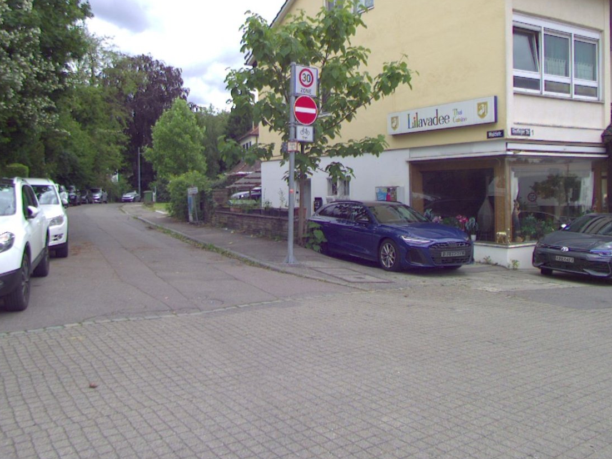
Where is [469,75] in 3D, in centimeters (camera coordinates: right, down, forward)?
(404, -369, 1394)

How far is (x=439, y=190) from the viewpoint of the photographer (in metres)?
19.2

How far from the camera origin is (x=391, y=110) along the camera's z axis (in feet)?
53.1

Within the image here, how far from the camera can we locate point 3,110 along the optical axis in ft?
41.8

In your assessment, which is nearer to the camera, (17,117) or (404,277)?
(404,277)

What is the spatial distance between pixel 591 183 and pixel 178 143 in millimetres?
33590

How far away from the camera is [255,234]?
630 inches

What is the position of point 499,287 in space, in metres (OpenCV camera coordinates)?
(3.39, 0.95, 10.27)

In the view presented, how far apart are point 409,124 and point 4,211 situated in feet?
35.8

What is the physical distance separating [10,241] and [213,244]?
318 inches

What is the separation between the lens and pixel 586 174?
15.8 metres

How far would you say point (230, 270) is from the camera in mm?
10324

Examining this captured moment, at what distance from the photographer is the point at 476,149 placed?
555 inches

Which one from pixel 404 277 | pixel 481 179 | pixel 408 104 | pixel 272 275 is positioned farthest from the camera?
pixel 481 179

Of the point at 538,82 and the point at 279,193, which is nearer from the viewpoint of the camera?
the point at 538,82

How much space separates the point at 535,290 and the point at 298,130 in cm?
504

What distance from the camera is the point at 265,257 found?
38.4 ft

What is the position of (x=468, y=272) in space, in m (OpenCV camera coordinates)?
(3.38, 0.84, 12.14)

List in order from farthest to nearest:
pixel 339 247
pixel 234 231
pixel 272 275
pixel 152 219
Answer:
pixel 152 219 → pixel 234 231 → pixel 339 247 → pixel 272 275

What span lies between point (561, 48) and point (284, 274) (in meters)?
10.2

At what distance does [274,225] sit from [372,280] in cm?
596

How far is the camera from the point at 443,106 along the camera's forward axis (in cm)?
1444

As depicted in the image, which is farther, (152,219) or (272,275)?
(152,219)
